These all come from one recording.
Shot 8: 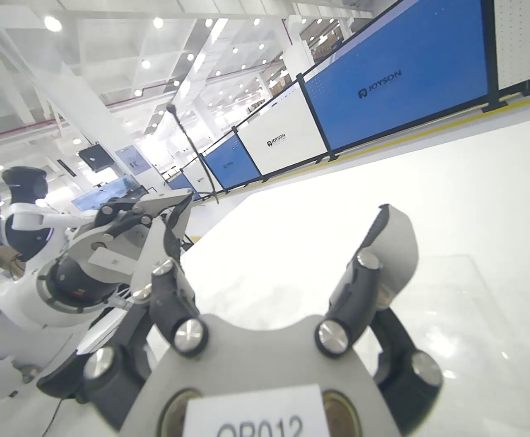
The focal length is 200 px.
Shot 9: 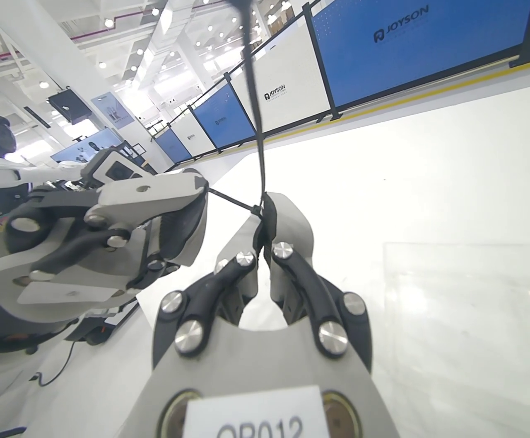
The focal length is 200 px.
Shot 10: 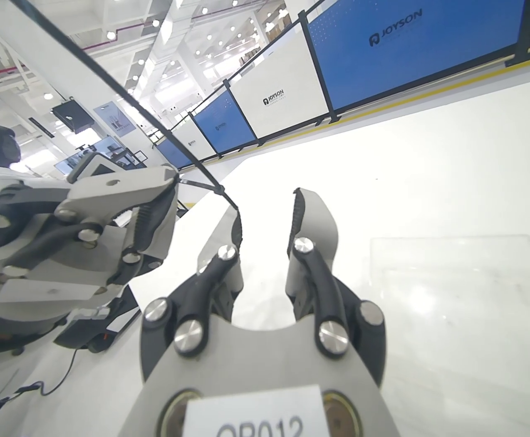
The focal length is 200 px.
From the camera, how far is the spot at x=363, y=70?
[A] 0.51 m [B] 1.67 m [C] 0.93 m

B

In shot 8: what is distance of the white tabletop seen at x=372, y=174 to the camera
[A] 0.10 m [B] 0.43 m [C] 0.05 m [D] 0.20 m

B

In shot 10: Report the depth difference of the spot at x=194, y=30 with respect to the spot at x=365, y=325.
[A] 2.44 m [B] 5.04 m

B

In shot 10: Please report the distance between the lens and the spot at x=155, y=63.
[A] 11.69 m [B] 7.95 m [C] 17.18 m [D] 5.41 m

D

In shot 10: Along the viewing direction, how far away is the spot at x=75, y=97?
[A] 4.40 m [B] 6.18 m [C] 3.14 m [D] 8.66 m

C

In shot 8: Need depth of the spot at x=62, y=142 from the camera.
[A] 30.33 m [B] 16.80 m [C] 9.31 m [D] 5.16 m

D

